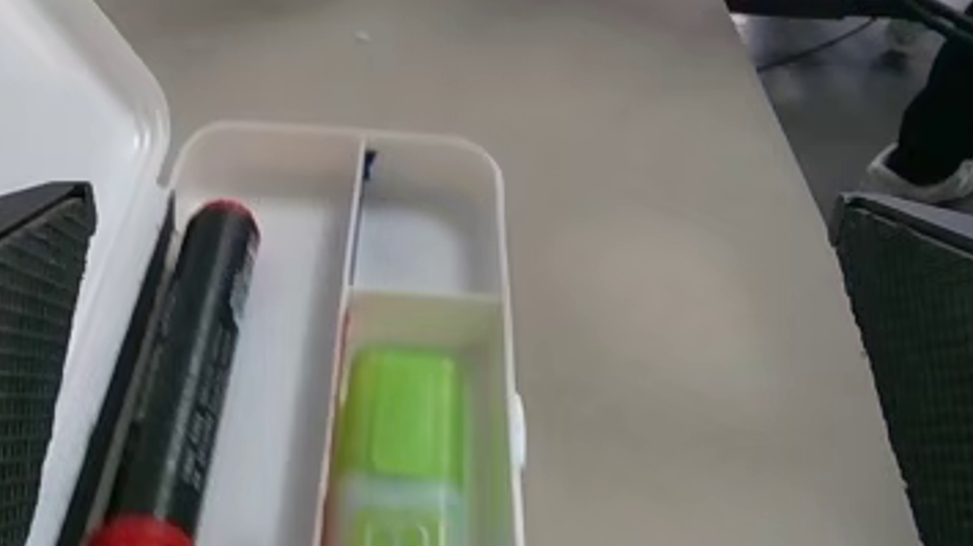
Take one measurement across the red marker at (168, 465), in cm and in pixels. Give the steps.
Actual size ≈ 1.5 cm
Edges: (125, 456), (208, 474)
Size in the image = √((208 - 125)² + (474 - 456)²) = 85 px
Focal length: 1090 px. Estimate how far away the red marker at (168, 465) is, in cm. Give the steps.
Distance = focal length × actual size / size in the image = 1090 × 1.5 / 85 = 19.2 cm
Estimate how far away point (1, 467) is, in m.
0.079
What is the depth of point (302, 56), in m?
0.331
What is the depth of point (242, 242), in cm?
24.6
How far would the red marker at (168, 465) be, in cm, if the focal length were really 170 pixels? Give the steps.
Distance = focal length × actual size / size in the image = 170 × 1.5 / 85 = 3.0 cm
